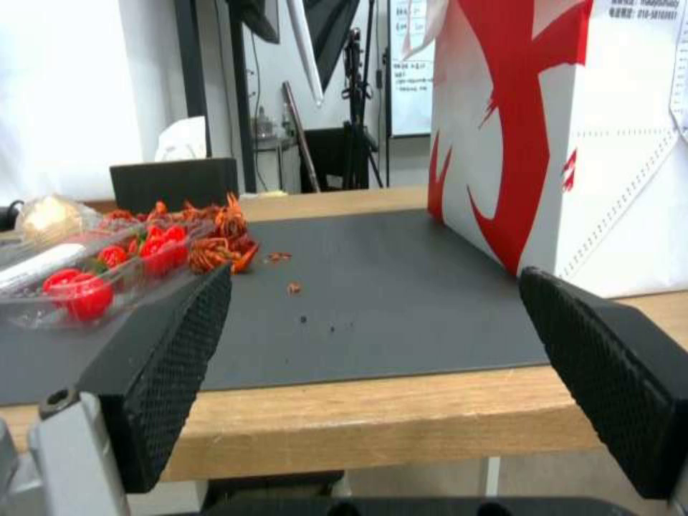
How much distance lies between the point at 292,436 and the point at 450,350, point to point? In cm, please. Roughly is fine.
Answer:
11 cm
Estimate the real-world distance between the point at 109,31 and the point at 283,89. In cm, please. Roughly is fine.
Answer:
206 cm
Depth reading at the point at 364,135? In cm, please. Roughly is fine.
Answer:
211 cm
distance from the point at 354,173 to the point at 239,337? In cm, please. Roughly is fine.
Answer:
203 cm
